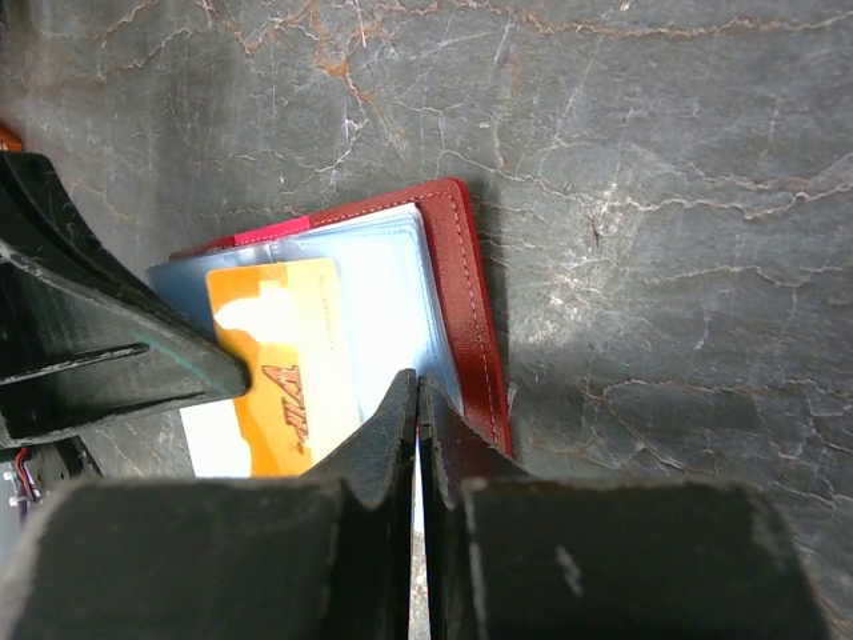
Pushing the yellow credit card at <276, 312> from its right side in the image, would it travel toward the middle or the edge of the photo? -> The edge
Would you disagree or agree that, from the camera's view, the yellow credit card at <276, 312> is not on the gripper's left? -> Disagree
